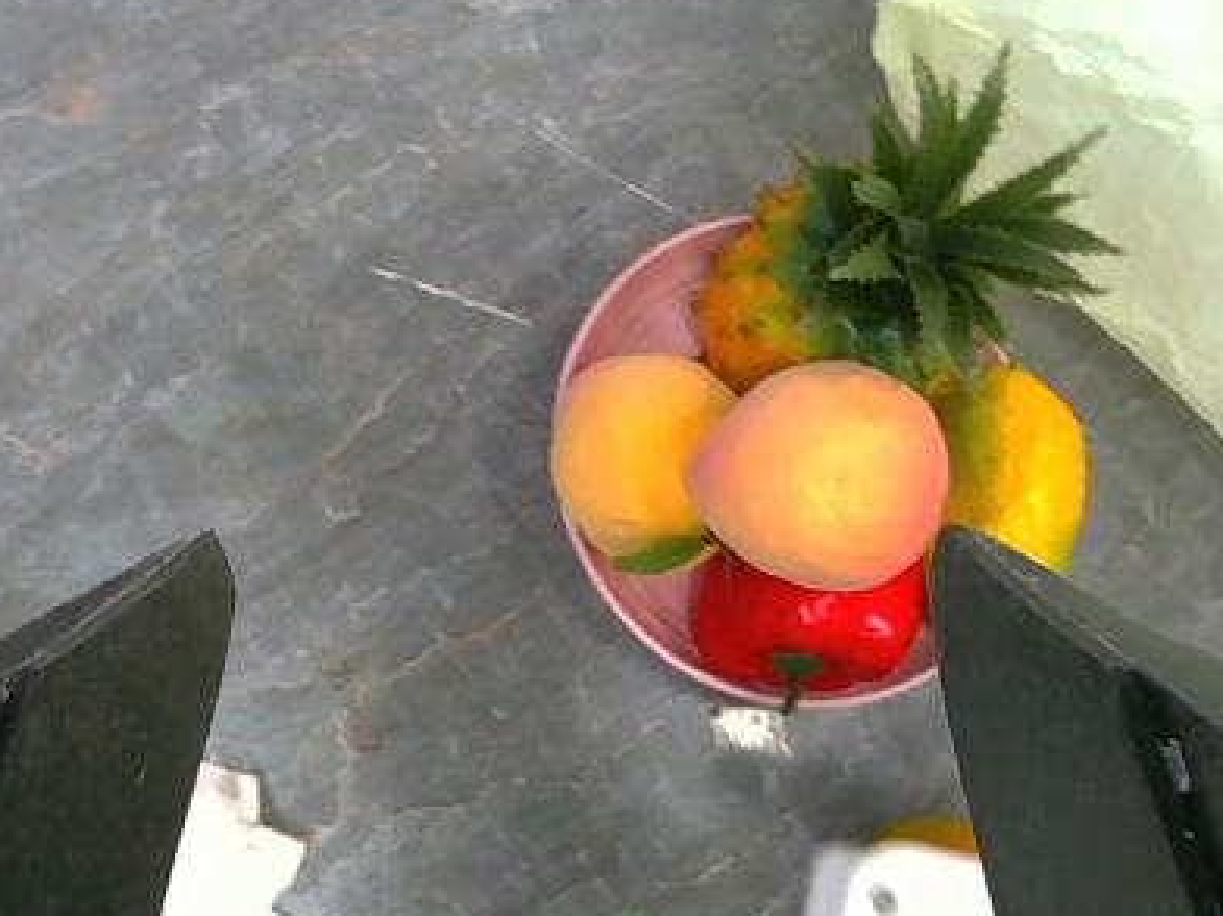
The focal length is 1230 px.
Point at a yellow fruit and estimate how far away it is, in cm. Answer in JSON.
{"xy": [630, 426], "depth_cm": 42.1}
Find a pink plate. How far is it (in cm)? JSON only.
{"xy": [645, 317], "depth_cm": 50.8}
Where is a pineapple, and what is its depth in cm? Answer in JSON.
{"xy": [874, 264], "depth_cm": 34.3}
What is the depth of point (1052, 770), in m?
0.110
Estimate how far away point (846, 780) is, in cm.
48.3
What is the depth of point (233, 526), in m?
0.465
